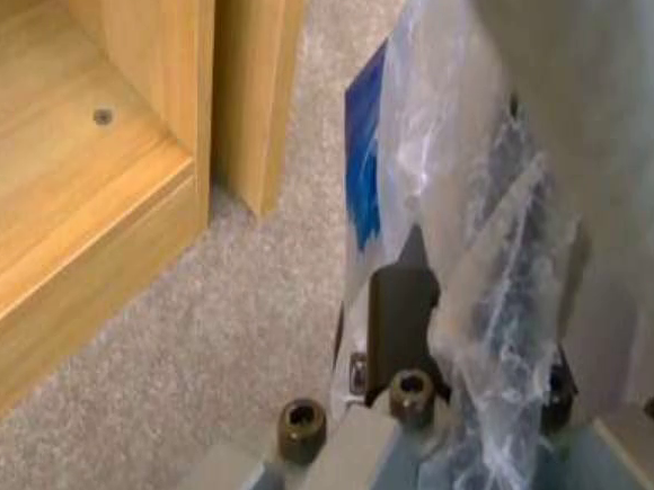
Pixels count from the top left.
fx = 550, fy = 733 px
Prompt: Guess how far the spot at <80, 96> is from the lens. Measure in centimetres. Leave out the unit.
Response: 47.9

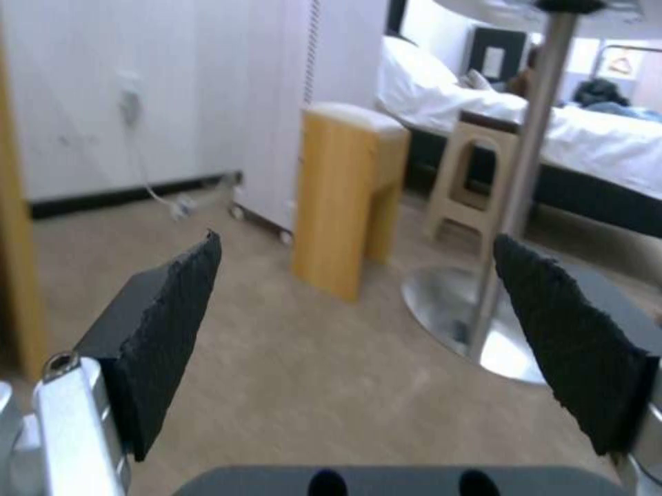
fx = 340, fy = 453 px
Prompt: Guess how far the spot at <622, 426> is from the lens. Measure in centimetres. Leave out the unit.
Response: 7.5

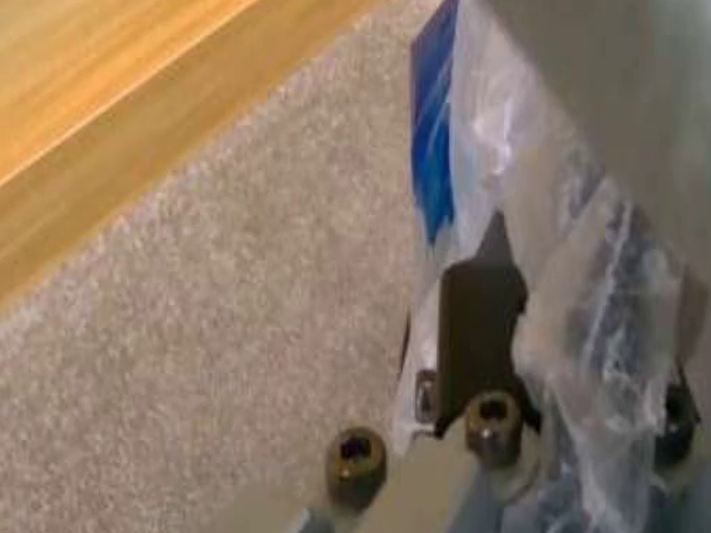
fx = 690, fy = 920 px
Prompt: Guess how far the spot at <299, 30> is from the lens. Measure in centimetres. Leave out the unit.
Response: 56.5

